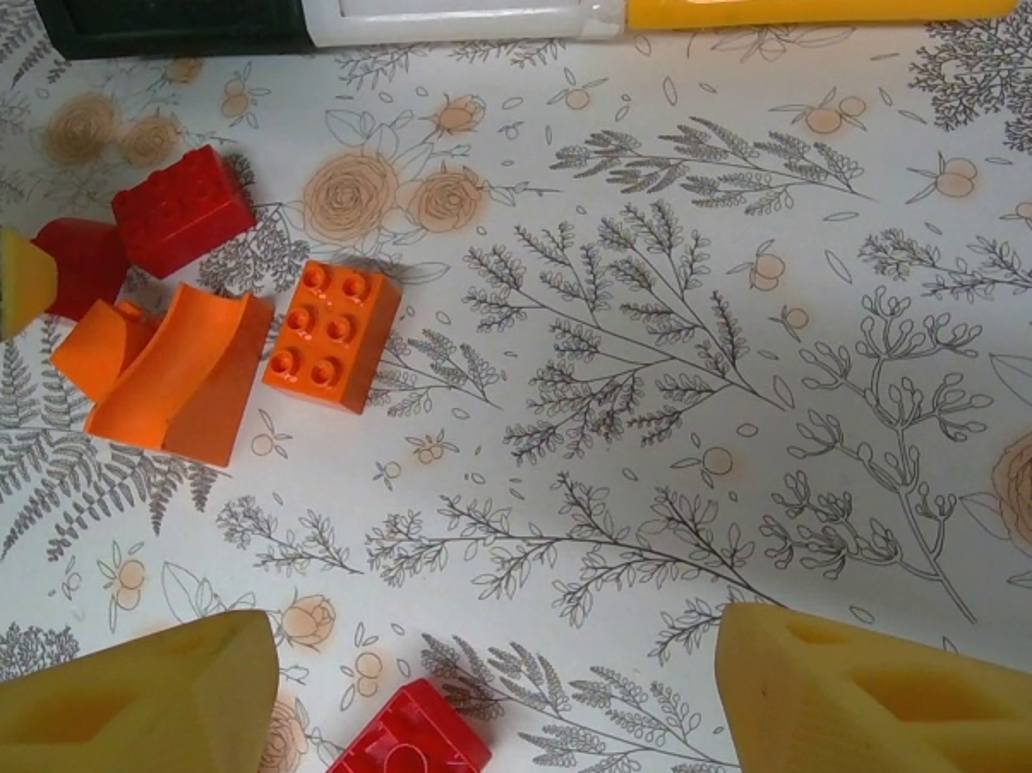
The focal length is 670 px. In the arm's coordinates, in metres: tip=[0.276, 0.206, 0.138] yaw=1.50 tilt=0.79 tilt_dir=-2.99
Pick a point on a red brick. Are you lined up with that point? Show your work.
Red brick: at (402, 760)
Spot straight below the gripper: (579, 620)
Gap right in the picture: about -0.051 m
Gap up in the picture: about -0.037 m
Picture right, in the arm's axes = (cos(yaw), sin(yaw)) = (cos(1.50), sin(1.50)) = (0.071, 0.997)
Picture up, in the arm's axes = (-sin(yaw), cos(yaw)) = (-0.997, 0.071)
Move = gap right * picture right + gap up * picture up = -0.051 * (0.071, 0.997) + (-0.037) * (-0.997, 0.071) = (0.033, -0.053) m
Target = tip + move = (0.276, 0.206) + (0.033, -0.053) = (0.309, 0.153) m
Length of the move = sqrt(0.033^2 + (-0.053)^2) = 0.062 m
Lined up (within 0.02 m)? 0.062 >= 0.02, so no
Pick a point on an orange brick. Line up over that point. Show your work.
Orange brick: at (333, 335)
Spot straight below the gripper: (579, 620)
Gap right in the picture: about -0.077 m
Gap up in the picture: about 0.095 m
Picture right, in the arm's axes = (cos(yaw), sin(yaw)) = (cos(1.50), sin(1.50)) = (0.071, 0.997)
Picture up, in the arm's axes = (-sin(yaw), cos(yaw)) = (-0.997, 0.071)
Move = gap right * picture right + gap up * picture up = -0.077 * (0.071, 0.997) + 0.095 * (-0.997, 0.071) = (-0.100, -0.070) m
Target = tip + move = (0.276, 0.206) + (-0.100, -0.070) = (0.176, 0.136) m
Length of the move = sqrt((-0.100)^2 + (-0.070)^2) = 0.122 m
Lined up already (within 0.02 m)? 0.122 >= 0.02, so no
